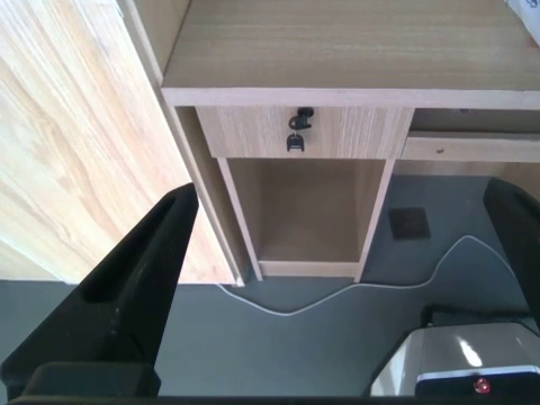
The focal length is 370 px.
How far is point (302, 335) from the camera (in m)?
0.974
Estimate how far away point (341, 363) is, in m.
0.938
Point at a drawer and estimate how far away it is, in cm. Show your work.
Location: (356, 133)
Opposite edges: (203, 131), (406, 133)
Apparent size = √((406 − 203)² + (133 − 131)²) = 203 px
Physical size ≈ 28.4 cm
Depth = focal length × physical size ÷ apparent size = 370 × 28.4 ÷ 203 = 51.8 cm
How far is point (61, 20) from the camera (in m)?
0.373
